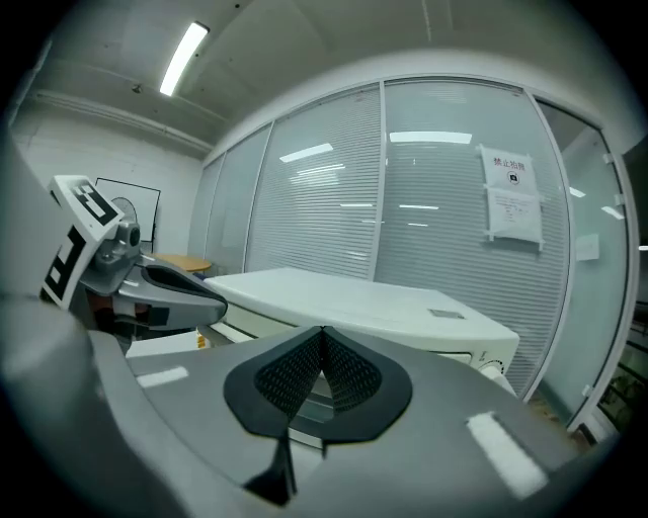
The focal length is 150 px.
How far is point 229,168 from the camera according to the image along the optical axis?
1601 mm

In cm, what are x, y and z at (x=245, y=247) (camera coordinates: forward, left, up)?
(123.6, 69.0, 4.4)

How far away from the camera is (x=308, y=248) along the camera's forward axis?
928mm

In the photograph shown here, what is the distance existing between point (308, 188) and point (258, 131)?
121.8cm

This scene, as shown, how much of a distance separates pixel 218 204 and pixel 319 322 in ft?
6.976

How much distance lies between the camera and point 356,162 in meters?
0.797

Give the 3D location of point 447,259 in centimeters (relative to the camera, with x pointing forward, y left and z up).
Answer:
(56.9, -54.4, -3.2)

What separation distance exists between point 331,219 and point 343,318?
0.764m

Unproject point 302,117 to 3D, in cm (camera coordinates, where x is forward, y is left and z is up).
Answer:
(104.7, 19.4, 116.1)

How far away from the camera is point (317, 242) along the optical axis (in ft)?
2.950

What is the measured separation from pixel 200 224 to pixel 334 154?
7.366 feet

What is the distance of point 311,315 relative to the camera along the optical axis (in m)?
0.144

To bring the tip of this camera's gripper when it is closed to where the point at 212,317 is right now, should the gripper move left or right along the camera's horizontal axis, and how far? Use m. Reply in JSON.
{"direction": "left", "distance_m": 0.100}

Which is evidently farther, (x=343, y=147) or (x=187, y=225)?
(x=187, y=225)

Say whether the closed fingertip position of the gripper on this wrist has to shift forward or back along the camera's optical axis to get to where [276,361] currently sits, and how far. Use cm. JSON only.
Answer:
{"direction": "back", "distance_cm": 4.8}

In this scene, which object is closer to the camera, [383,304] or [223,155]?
[383,304]

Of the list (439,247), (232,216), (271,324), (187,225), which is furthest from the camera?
(187,225)

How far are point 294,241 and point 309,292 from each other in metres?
0.806

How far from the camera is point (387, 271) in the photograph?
0.703m

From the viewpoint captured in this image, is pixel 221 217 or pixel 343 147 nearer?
pixel 343 147

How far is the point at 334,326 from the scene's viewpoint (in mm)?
135

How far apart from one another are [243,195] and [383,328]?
160.4 centimetres

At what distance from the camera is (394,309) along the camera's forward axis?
0.178 metres

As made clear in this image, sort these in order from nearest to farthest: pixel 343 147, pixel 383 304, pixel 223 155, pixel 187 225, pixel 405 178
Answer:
pixel 383 304 < pixel 405 178 < pixel 343 147 < pixel 223 155 < pixel 187 225

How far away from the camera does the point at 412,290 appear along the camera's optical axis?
0.292 meters

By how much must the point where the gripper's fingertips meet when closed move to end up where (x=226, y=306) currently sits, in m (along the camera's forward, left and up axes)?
(0.030, 0.095, -0.003)

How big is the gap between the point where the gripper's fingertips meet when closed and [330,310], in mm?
57
